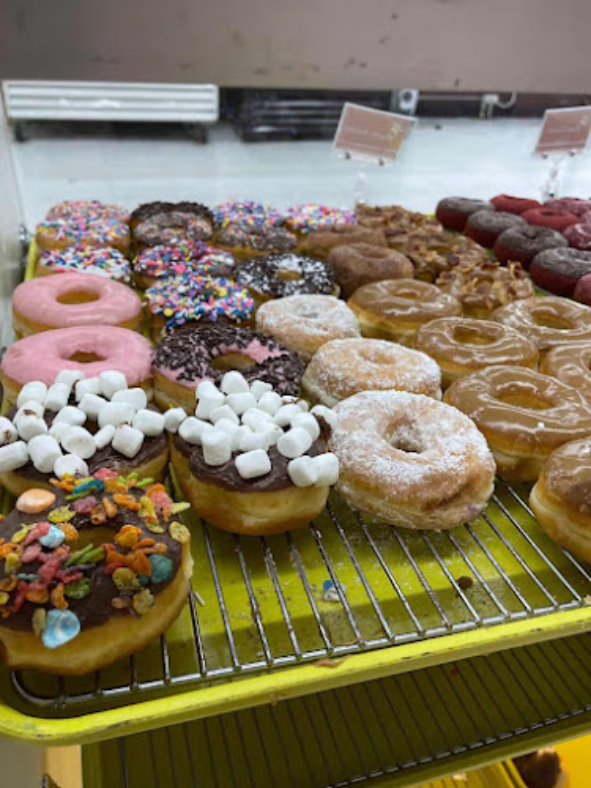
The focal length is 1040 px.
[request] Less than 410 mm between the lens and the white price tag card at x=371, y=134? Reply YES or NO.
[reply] NO
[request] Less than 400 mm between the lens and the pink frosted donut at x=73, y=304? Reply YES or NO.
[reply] NO
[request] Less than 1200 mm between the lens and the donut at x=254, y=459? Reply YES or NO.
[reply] YES
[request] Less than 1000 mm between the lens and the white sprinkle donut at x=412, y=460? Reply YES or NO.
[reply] YES
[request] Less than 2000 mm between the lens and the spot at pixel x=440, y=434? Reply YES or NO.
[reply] YES
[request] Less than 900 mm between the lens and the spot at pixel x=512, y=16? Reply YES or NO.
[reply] YES
